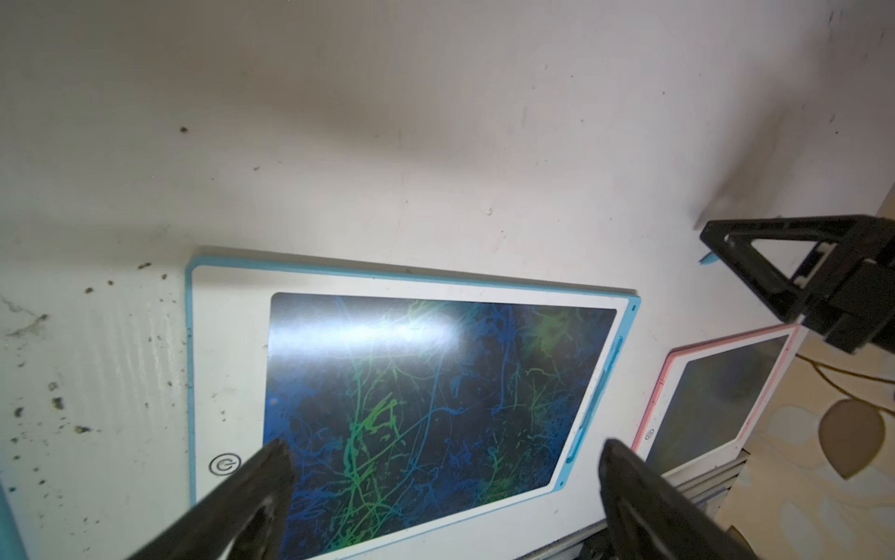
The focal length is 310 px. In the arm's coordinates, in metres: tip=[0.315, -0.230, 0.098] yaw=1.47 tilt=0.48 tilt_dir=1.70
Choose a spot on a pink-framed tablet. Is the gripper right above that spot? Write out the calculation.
Pink-framed tablet: pixel (719, 378)
Where the gripper would land: (375, 329)
Gap right in the picture ≈ 0.399 m
Gap up in the picture ≈ -0.160 m
Picture right, in the arm's axes = (cos(yaw), sin(yaw)) = (cos(1.47), sin(1.47)) = (0.101, 0.995)
Picture up, in the arm's axes = (-sin(yaw), cos(yaw)) = (-0.995, 0.101)
Move = gap right × picture right + gap up × picture up = 0.399 × (0.101, 0.995) + (-0.160) × (-0.995, 0.101) = (0.199, 0.381) m
Goal = tip + move = (0.315, -0.230) + (0.199, 0.381) = (0.514, 0.151) m
Length of the move = √(0.199² + 0.381²) = 0.430 m
Lined up (within 0.02 m)? 0.430 ≥ 0.02, so no
